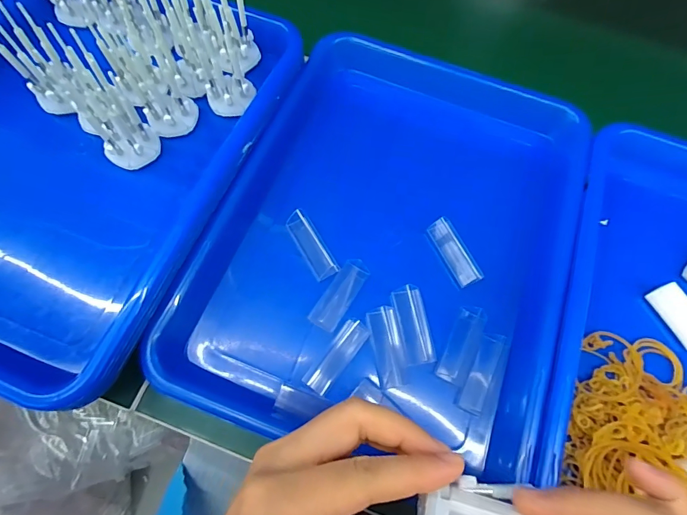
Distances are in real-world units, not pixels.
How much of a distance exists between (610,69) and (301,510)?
5.023 ft

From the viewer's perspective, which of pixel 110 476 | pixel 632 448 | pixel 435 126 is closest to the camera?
pixel 632 448

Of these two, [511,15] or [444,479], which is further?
[511,15]

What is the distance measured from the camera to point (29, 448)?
0.629 metres

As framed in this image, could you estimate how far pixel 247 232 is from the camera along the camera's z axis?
0.990ft

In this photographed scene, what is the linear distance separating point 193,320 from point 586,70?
1.476 meters

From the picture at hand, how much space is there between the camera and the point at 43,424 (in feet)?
2.024

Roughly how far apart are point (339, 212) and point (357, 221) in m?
0.017

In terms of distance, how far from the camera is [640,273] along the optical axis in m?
0.302

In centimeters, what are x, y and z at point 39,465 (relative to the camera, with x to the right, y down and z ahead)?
(-45.6, 31.2, 58.8)

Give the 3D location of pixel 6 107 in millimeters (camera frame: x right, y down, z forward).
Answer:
(-278, -124, 324)

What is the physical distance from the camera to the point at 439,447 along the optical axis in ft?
0.591

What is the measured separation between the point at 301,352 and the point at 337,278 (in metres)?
0.058

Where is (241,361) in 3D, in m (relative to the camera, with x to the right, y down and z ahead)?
(-0.070, 0.071, 0.270)

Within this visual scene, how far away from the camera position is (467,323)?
0.282m

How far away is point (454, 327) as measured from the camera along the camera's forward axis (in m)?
0.281

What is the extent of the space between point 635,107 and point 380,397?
1.443 meters

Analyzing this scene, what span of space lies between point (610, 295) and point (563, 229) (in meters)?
0.061

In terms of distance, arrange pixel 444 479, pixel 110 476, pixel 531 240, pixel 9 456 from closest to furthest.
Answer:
pixel 444 479, pixel 531 240, pixel 9 456, pixel 110 476

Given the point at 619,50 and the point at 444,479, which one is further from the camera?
the point at 619,50

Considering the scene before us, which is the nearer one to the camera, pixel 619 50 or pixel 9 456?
pixel 9 456

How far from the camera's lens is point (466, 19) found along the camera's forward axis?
135.4 centimetres

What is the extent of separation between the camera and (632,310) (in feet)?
0.961
